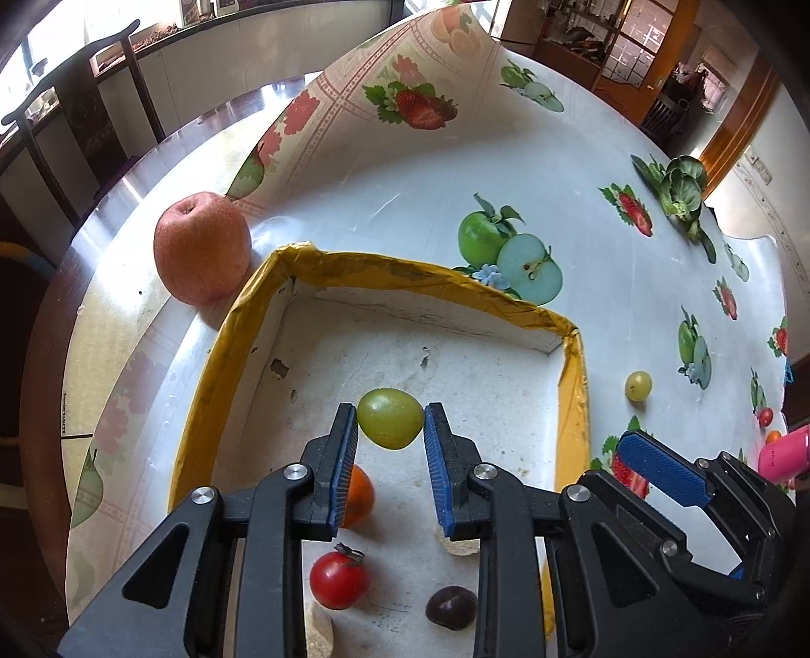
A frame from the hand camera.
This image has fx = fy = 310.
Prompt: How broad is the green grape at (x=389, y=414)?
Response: 26 mm

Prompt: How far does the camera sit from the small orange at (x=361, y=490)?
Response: 126 mm

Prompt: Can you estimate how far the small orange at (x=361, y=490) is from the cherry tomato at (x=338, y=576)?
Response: 46 mm

